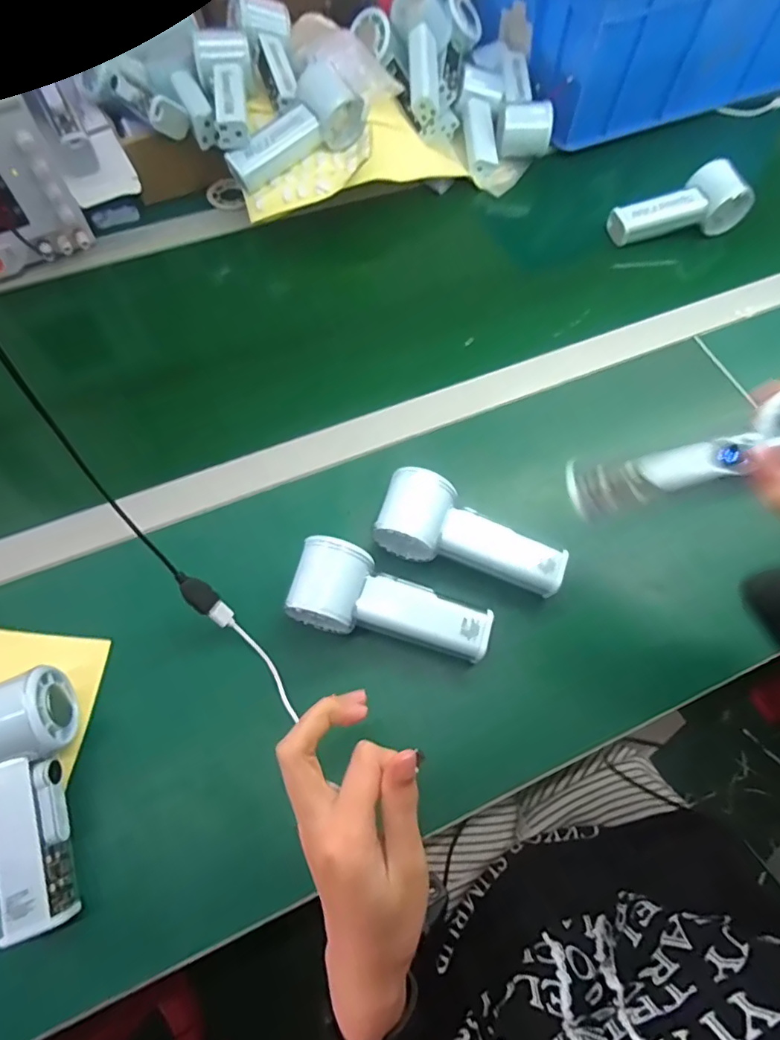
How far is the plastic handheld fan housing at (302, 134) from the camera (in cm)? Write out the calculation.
Edge pixels: (244, 190), (349, 85)
True size ≈ 16.0 cm
Size in the image = √((349 − 244)² + (190 − 85)²) = 148 px
Focal length ≈ 530 px
Distance from the camera = focal length × true size / size in the image = 530 × 16.0 / 148 = 57.3 cm
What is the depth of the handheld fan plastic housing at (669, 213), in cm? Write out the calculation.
Edge pixels: (616, 246), (746, 183)
True size ≈ 16.7 cm
Size in the image = √((746 − 616)² + (246 − 183)²) = 144 px
Distance from the camera = focal length × true size / size in the image = 530 × 16.7 / 144 = 61.5 cm
